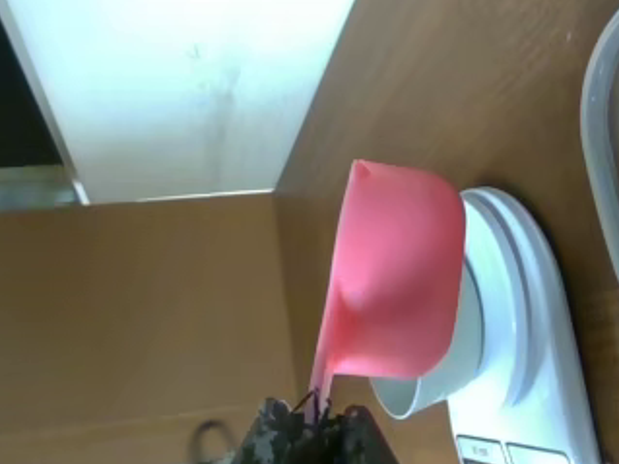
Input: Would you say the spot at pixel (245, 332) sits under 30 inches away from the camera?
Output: No.
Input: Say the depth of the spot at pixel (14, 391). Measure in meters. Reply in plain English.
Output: The spot at pixel (14, 391) appears at a camera distance of 1.096 meters.
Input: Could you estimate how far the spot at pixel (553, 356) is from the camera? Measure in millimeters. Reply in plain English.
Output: The range from the camera to the spot at pixel (553, 356) is 336 millimeters.
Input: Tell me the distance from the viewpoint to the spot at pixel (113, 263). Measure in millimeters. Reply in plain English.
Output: The estimated depth of the spot at pixel (113, 263) from the camera is 1186 millimeters.
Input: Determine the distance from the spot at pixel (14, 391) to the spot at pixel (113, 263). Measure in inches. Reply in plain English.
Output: The segment joining the spot at pixel (14, 391) and the spot at pixel (113, 263) has a length of 10.6 inches.
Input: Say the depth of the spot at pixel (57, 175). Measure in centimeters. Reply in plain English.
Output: The spot at pixel (57, 175) sits 124.6 centimeters from the camera.
